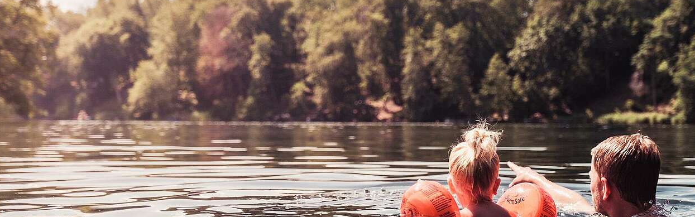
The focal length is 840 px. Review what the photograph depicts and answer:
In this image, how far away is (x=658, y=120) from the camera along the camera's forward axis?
64970mm

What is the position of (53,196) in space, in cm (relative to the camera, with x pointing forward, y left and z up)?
(1099, 377, -113)

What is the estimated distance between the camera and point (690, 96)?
64260mm

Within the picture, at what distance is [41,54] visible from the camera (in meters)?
70.7

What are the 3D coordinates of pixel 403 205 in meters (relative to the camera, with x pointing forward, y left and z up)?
(8.02, -0.53, -0.92)

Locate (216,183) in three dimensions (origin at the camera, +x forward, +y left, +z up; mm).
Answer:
(13023, 2001, -1146)

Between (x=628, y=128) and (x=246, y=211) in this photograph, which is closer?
(x=246, y=211)

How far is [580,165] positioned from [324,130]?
104 feet

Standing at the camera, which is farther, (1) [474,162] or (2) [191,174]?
(2) [191,174]

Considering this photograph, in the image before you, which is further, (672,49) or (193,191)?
(672,49)

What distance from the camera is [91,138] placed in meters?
33.3

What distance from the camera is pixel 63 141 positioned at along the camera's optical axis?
2956 centimetres

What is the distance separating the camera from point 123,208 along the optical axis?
962cm

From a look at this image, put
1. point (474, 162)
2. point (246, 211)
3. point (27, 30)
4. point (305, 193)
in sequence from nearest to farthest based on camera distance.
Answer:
point (474, 162) → point (246, 211) → point (305, 193) → point (27, 30)

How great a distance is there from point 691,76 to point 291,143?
46.1 metres

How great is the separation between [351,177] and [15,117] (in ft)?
222

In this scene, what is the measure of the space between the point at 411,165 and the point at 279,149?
8.11 metres

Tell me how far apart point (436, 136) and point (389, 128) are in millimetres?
16303

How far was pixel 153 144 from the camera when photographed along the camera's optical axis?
27.9 meters

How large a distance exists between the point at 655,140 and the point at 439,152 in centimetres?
1153

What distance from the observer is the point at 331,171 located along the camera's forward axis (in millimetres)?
15366

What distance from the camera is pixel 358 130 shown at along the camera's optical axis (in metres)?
46.3

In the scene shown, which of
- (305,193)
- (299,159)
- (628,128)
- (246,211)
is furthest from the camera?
(628,128)
